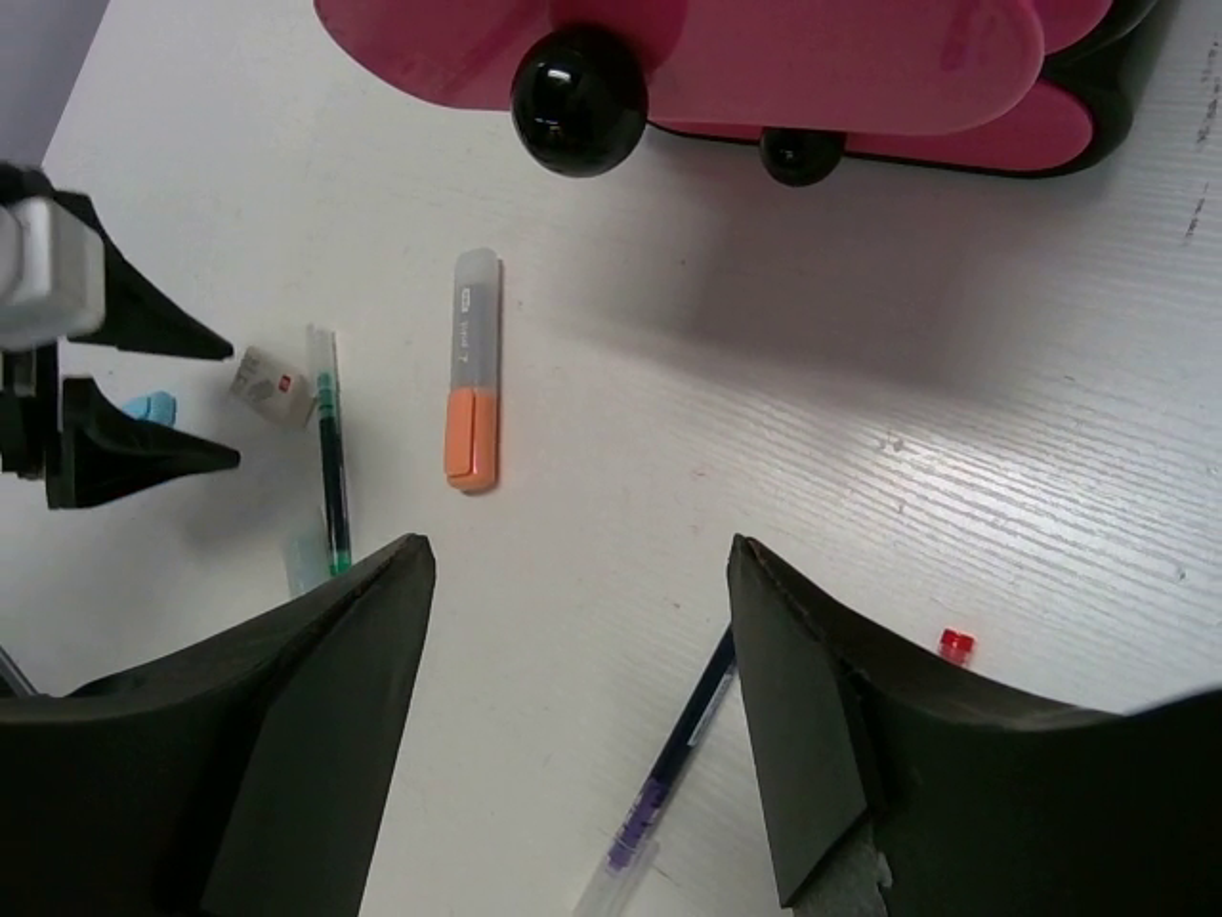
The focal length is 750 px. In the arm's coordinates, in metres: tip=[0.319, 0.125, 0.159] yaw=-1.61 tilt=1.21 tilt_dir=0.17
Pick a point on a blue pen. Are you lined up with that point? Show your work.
Blue pen: at (625, 864)
Where the gripper would land, going straight down: (780, 609)
Offset right in the picture ~ -0.063 m
Offset up in the picture ~ -0.094 m
Picture right, in the arm's axes = (cos(yaw), sin(yaw)) = (cos(-1.61), sin(-1.61)) = (-0.039, -0.999)
Picture up, in the arm's axes = (-sin(yaw), cos(yaw)) = (0.999, -0.039)
Move = offset right * picture right + offset up * picture up = -0.063 * (-0.039, -0.999) + (-0.094) * (0.999, -0.039) = (-0.091, 0.067) m
Goal = tip + move = (0.319, 0.125) + (-0.091, 0.067) = (0.228, 0.192) m
Length of the move = sqrt((-0.091)**2 + 0.067**2) = 0.113 m
Lined up (within 0.02 m)? 0.113 >= 0.02, so no
